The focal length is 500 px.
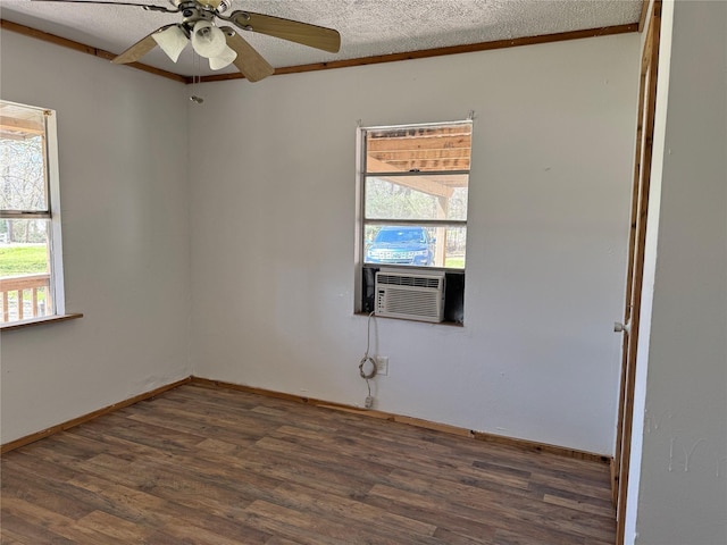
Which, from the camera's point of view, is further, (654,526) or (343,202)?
(343,202)

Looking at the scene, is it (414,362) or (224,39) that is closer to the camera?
(224,39)

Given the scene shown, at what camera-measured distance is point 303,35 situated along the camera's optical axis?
200 cm

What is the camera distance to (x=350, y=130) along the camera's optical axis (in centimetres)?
345

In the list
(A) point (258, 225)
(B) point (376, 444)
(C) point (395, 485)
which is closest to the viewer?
(C) point (395, 485)

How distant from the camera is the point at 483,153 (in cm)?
310

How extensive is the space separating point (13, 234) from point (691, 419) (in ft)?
11.2

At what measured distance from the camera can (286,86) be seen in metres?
3.62

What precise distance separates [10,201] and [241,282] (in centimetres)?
157

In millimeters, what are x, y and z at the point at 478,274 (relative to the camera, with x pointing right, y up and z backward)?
(726, -11, -3172)

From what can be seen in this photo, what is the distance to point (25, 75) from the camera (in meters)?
2.90

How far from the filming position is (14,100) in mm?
2869

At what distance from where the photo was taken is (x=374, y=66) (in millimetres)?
3344

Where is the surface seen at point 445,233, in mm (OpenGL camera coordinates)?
(544, 259, -3328)

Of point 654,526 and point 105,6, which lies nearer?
point 654,526

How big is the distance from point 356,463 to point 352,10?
96.5 inches

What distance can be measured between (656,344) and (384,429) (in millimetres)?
2302

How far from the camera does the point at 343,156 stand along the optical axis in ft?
11.4

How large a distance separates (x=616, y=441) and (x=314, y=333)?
2.05 metres

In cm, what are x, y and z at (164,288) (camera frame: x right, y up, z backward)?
(-155, -13, -392)

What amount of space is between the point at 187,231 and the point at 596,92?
3077 millimetres

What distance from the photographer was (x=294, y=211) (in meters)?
3.68

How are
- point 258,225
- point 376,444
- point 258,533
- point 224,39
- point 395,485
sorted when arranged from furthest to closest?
point 258,225
point 376,444
point 395,485
point 258,533
point 224,39
